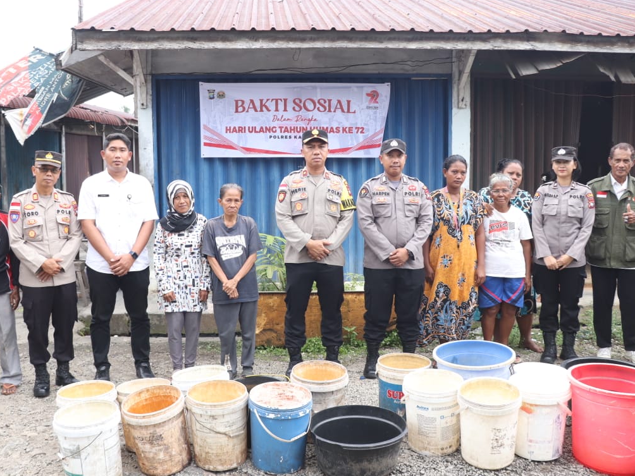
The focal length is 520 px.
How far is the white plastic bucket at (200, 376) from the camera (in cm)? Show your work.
Edges: (173, 385), (225, 367)
Real size ≈ 37.1 cm
Size in the image = √((225 - 173)² + (385 - 367)²) = 55 px
Depth = focal length × real size / size in the image = 520 × 37.1 / 55 = 350.8 cm
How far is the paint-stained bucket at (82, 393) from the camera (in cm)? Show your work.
Edges: (55, 396), (116, 390)
Real size ≈ 38.7 cm
Size in the image = √((116 - 55)² + (396 - 390)²) = 61 px
Depth = focal length × real size / size in the image = 520 × 38.7 / 61 = 329.9 cm
